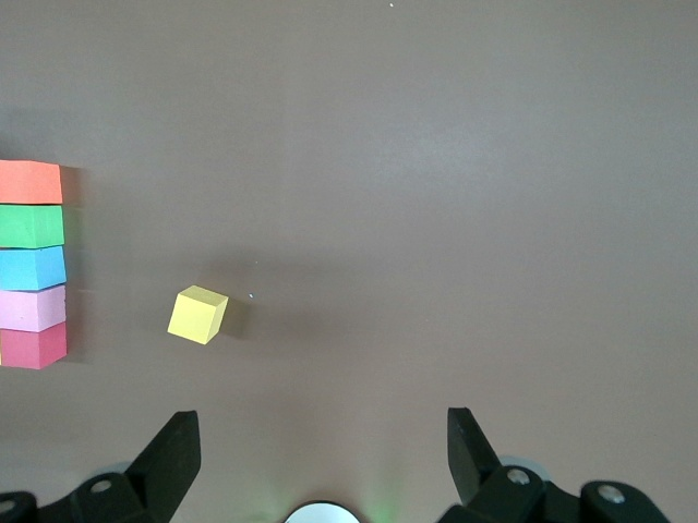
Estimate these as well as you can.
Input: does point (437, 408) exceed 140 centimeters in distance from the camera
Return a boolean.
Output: False
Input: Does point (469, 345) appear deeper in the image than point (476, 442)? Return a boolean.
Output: True
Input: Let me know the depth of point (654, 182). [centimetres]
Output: 62.0
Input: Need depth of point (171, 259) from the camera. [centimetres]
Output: 66.5
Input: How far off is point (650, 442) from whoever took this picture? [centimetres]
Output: 68.8
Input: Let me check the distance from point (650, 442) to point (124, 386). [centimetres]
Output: 87.8
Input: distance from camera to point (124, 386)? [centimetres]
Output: 70.3
